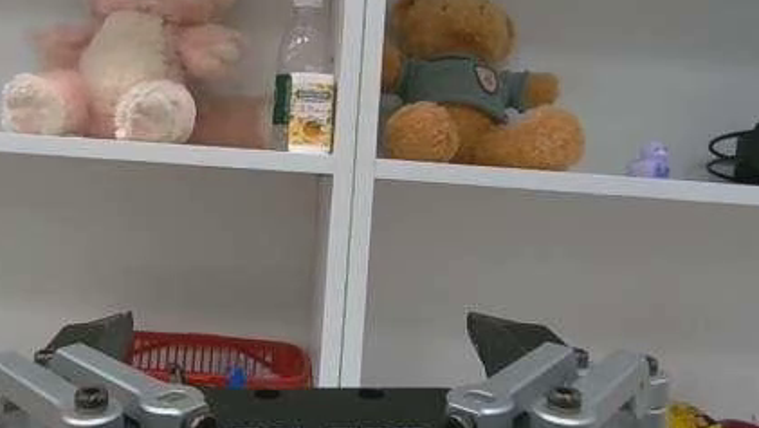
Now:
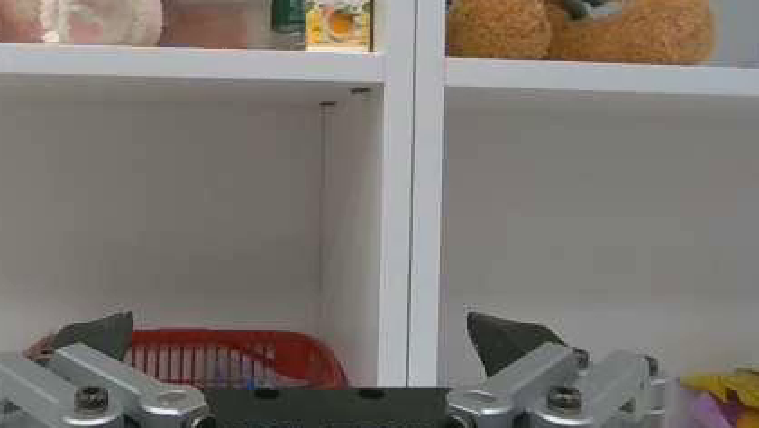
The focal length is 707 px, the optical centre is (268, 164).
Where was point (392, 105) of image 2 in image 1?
[337, 191]
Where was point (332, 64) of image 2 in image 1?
[301, 160]
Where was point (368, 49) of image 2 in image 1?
[328, 149]
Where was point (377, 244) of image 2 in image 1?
[326, 281]
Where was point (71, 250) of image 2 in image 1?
[127, 270]
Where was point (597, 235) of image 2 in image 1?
[530, 285]
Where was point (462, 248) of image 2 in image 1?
[421, 288]
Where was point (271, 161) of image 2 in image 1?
[277, 214]
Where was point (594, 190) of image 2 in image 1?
[529, 249]
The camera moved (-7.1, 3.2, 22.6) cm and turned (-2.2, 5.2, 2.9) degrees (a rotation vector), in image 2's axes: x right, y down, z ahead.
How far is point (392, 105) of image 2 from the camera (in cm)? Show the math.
Same point in image 1: (337, 191)
Lens distortion: small
Without the rotation = (337, 191) rotated by (2.2, -5.2, -2.9) degrees = (273, 162)
Parallax in x = 273 − 392 = -119 px
Pixels from centre = 273 − 268 = 5 px
Depth = (focal length × move right − pixels from centre × move ahead) ÷ parallax = (707 × (-7.1) − 5 × 22.6) ÷ (-119) = (-5019.7 − 113) ÷ (-119) = -5132.7 ÷ (-119) = 43.1 cm
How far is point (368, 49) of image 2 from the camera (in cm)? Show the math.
Same point in image 1: (328, 149)
Lens distortion: small
Without the rotation = (328, 149) rotated by (2.2, -5.2, -2.9) degrees = (262, 121)
Parallax in x = 262 − 368 = -106 px
Pixels from centre = 262 − 268 = -6 px
Depth = (focal length × move right − pixels from centre × move ahead) ÷ parallax = (707 × (-7.1) − (-6) × 22.6) ÷ (-106) = (-5019.7 − (-135.6)) ÷ (-106) = -4884.1 ÷ (-106) = 46.1 cm
